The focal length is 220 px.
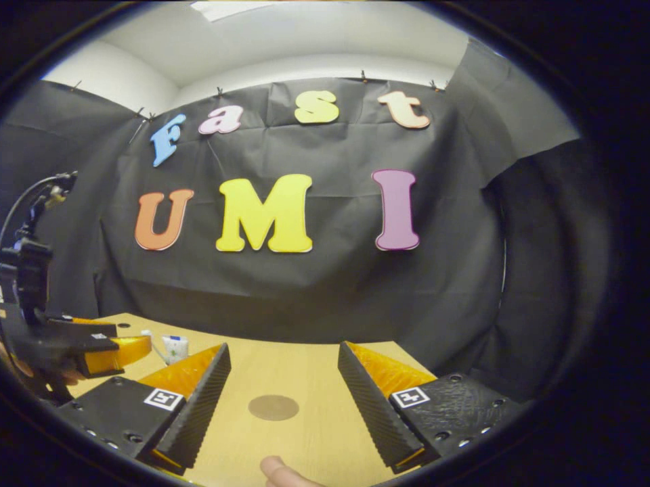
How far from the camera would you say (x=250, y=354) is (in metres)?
0.53

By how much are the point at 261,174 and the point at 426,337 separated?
932 millimetres

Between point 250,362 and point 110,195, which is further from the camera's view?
point 110,195

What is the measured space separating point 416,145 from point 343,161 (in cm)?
32.7

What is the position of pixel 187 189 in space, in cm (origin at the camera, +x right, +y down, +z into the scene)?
(-60.4, -28.8, 79.8)

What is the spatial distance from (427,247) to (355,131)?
616 mm

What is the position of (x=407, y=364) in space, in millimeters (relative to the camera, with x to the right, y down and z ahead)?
(250, 370, 483)

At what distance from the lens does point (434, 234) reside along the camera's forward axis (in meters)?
0.69

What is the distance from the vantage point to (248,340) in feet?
2.09

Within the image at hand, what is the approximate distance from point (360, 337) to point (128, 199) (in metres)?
1.34

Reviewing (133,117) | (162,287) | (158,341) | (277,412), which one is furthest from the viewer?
(133,117)

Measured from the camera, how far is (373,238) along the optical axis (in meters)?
0.70

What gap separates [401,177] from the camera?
0.73 m

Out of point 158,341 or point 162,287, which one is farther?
point 162,287

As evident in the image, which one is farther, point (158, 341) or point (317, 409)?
point (158, 341)

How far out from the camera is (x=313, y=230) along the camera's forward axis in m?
0.74

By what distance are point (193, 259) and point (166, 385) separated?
77.9cm

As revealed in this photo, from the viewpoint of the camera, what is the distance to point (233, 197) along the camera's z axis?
78.4 centimetres

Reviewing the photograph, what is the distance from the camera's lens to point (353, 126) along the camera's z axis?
2.754 ft

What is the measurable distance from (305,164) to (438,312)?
0.79 meters

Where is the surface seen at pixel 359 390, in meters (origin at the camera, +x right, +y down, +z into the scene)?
(0.025, 0.095, 0.097)

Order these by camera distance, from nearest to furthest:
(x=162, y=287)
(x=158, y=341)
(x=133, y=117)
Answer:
1. (x=158, y=341)
2. (x=162, y=287)
3. (x=133, y=117)

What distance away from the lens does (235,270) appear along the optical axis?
70.9 cm
